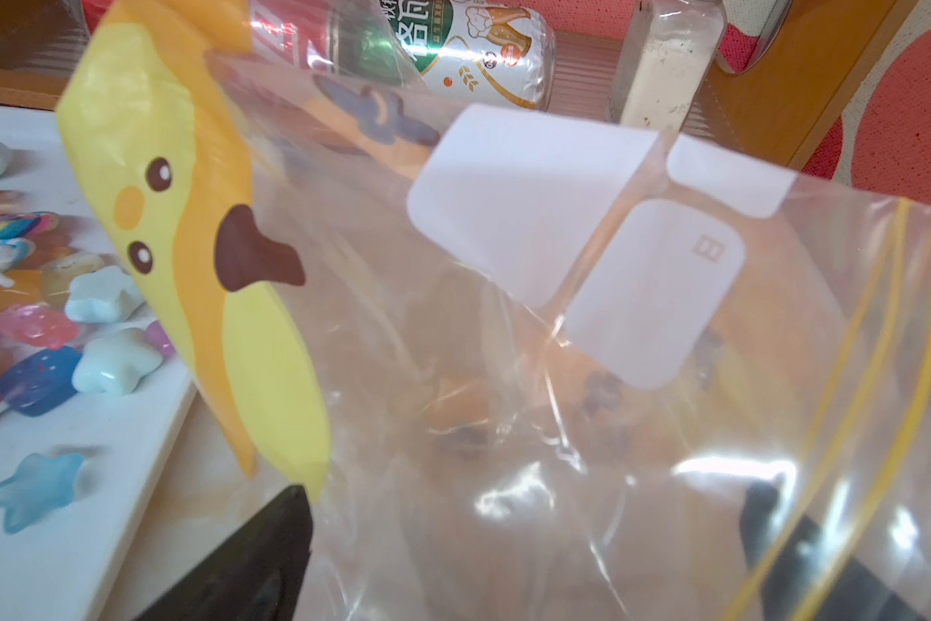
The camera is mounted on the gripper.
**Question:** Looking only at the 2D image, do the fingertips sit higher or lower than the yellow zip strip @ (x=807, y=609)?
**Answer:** Higher

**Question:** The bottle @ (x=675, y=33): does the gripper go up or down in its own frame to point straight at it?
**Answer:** Up

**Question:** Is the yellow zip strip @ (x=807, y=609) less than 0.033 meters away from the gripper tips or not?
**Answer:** No

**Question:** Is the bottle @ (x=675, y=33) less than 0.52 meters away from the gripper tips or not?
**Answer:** Yes

